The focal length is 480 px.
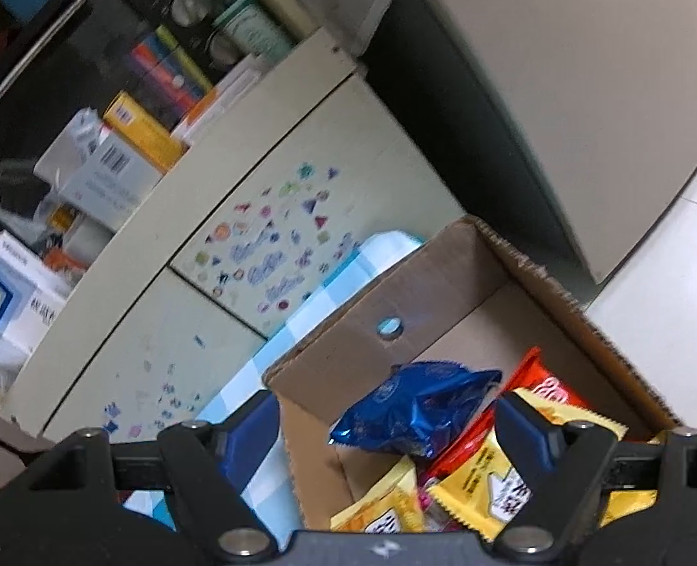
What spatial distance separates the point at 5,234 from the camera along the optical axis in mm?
428

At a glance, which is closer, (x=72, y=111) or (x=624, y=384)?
(x=624, y=384)

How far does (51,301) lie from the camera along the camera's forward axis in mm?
434

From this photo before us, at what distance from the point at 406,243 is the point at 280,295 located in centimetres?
14.3

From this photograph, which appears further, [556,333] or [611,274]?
[611,274]

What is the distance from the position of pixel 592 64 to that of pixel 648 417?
379 millimetres

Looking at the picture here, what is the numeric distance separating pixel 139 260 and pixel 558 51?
0.450 m

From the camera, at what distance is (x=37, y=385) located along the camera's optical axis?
1.414 ft

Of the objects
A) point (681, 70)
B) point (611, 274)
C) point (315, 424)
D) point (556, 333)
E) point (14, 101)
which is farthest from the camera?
point (611, 274)

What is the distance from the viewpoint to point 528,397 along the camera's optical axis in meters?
0.237

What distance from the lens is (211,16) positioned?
433mm

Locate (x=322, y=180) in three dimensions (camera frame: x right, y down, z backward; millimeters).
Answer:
(-27, -102, -473)

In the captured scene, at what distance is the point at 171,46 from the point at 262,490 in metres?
0.436

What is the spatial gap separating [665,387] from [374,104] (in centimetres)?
46.3

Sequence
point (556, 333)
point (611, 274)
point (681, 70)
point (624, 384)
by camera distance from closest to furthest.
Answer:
point (624, 384) → point (556, 333) → point (681, 70) → point (611, 274)

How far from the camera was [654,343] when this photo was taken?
20.08 inches

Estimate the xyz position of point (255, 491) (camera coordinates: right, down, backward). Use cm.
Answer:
(-8.5, 18.4, -39.5)

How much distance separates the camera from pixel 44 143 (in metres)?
0.451

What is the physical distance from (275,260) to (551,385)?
12.55 inches

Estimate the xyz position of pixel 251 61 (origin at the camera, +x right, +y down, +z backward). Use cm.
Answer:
(-9.7, -21.5, -42.8)

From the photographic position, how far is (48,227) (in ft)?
1.515

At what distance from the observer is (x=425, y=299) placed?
0.336 m
